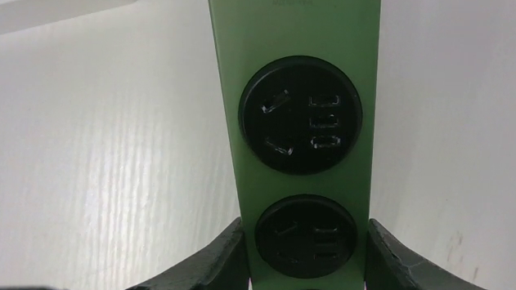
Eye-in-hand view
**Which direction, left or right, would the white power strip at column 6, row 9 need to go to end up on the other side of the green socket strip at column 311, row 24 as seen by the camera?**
right

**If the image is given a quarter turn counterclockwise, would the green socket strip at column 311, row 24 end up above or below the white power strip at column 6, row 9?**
above

